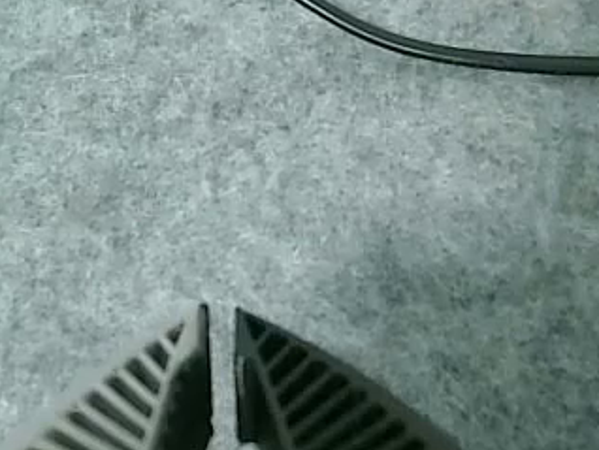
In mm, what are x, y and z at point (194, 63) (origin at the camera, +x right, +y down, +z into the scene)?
(-26, -40, 210)

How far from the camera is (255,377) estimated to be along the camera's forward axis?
11.2cm

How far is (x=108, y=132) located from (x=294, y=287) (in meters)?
0.06

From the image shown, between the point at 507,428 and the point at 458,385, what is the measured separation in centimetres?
1.3

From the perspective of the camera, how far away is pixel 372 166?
0.20 m

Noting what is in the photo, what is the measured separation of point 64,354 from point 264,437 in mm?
98

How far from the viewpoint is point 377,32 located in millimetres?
201

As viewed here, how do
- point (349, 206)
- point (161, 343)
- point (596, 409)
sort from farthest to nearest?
point (349, 206), point (596, 409), point (161, 343)

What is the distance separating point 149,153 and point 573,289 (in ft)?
0.33

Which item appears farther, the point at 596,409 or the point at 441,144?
the point at 441,144

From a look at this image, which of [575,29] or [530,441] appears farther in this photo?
[575,29]

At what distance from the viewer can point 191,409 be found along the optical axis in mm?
111

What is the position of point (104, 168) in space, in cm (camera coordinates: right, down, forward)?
(-4.7, -1.4, 20.5)

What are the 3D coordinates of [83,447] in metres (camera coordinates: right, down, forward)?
(-0.023, 0.024, 0.094)

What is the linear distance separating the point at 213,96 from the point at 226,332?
58 millimetres

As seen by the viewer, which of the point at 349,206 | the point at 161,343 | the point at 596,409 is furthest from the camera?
the point at 349,206

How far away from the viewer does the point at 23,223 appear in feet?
0.67

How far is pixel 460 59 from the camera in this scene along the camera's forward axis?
7.72 inches

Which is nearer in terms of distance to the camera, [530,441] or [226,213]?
[530,441]

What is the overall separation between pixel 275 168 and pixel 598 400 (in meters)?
0.09

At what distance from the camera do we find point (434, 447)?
0.309ft

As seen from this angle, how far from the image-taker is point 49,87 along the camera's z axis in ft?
0.70

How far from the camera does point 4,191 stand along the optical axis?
20.7 centimetres
